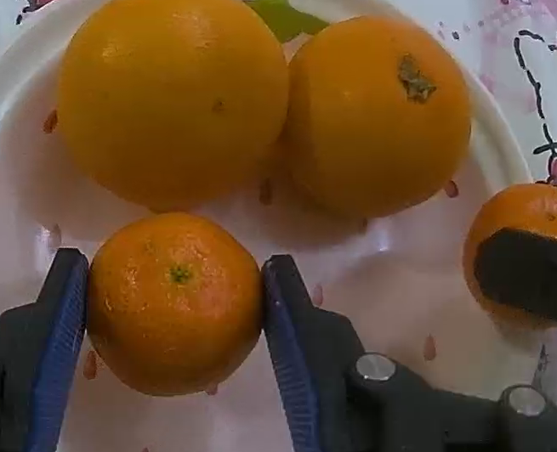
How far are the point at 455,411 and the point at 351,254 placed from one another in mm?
98

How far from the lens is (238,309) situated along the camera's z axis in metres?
0.11

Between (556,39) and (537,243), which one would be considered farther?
(556,39)

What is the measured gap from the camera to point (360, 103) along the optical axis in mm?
137

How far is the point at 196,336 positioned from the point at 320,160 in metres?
0.06

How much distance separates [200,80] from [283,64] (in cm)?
3.0

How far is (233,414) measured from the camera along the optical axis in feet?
0.51

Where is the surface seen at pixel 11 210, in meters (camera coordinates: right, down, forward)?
(-0.076, -0.003, 0.138)

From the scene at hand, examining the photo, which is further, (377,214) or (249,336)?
(377,214)

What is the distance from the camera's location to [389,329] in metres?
0.17

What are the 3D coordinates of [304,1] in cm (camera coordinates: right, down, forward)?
(1.1, -7.8, 17.3)

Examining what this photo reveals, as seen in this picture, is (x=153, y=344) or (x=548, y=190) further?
(x=548, y=190)

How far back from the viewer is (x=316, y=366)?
8.8cm

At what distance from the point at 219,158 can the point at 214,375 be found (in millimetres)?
53

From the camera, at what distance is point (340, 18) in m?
0.18

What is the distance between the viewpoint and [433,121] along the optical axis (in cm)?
14.0

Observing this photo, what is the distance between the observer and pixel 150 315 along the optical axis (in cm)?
10.4

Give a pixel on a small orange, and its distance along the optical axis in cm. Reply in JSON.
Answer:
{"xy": [176, 304], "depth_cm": 10.5}
